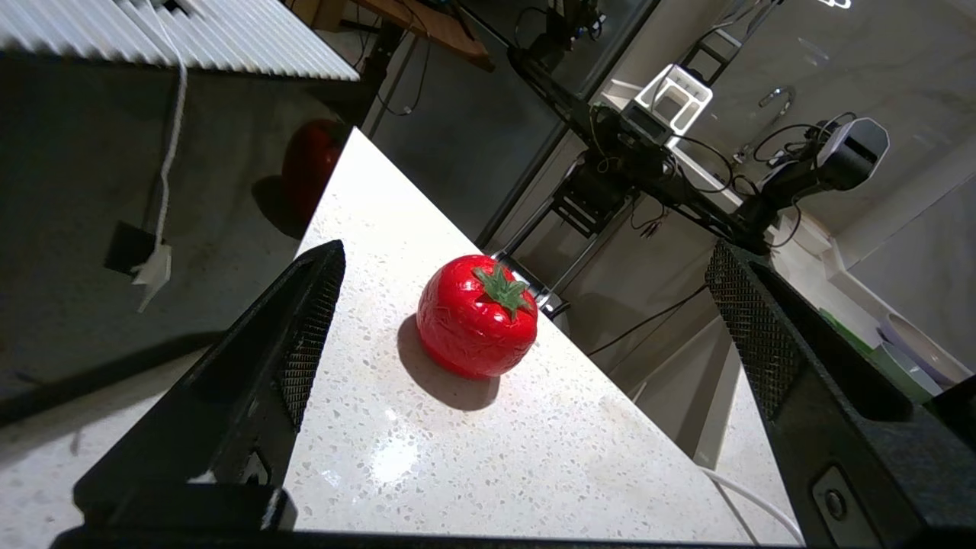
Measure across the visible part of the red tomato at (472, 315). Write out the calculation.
Physical size ≈ 7.3 cm
Edges: (429, 280), (523, 357)
Apparent size = √((523 - 429)² + (357 - 280)²) = 122 px
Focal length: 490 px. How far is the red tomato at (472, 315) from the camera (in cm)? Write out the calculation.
Depth = focal length · physical size / apparent size = 490 · 7.3 / 122 = 29.3 cm
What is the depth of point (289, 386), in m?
0.088
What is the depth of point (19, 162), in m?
0.119
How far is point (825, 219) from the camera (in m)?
1.576
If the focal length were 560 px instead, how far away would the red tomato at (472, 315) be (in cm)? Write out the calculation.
Depth = focal length · physical size / apparent size = 560 · 7.3 / 122 = 33.5 cm
